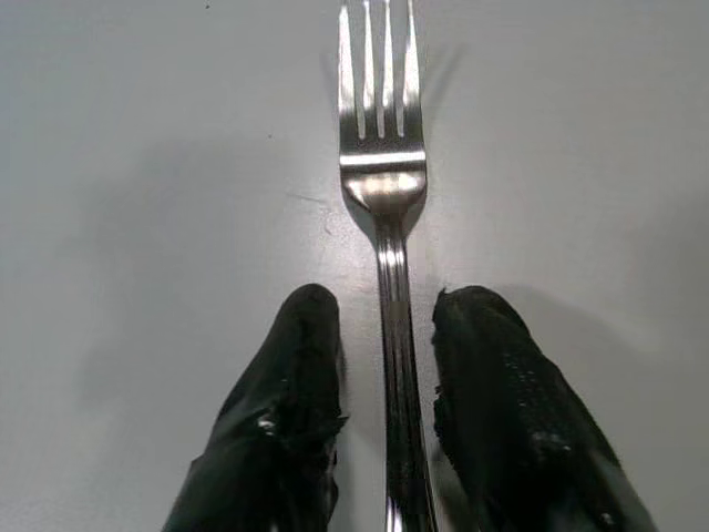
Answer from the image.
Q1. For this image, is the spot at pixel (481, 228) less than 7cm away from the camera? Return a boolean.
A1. false

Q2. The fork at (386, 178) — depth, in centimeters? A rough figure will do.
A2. about 11cm

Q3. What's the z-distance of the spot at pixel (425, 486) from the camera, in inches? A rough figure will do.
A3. about 3in

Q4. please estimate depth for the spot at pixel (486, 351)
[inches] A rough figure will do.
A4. about 3in

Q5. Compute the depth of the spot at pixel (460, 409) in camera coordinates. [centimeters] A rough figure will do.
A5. about 7cm

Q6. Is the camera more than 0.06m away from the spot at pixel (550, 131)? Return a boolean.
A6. true

